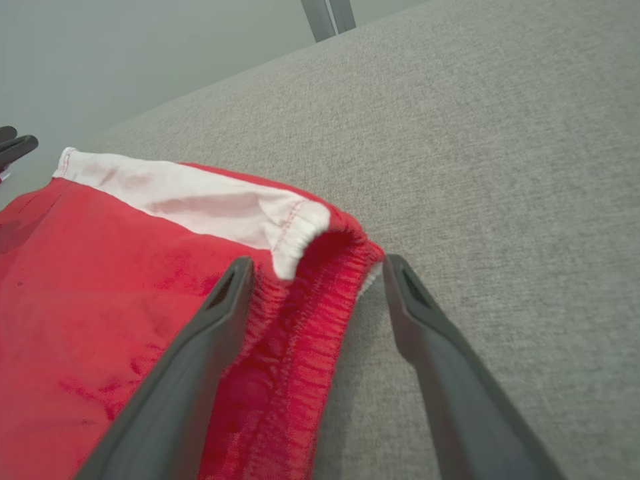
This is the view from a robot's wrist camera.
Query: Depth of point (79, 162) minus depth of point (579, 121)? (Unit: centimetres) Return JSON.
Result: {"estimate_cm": 11.4}
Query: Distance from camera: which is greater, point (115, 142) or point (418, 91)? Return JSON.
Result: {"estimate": "point (115, 142)"}
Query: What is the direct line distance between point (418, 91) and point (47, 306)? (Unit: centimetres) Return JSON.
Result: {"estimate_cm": 24.1}
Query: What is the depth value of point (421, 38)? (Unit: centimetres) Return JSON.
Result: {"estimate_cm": 22.6}
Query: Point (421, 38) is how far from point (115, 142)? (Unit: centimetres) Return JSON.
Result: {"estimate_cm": 29.8}
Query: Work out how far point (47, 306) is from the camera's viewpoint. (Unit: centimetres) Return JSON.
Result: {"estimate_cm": 17.2}
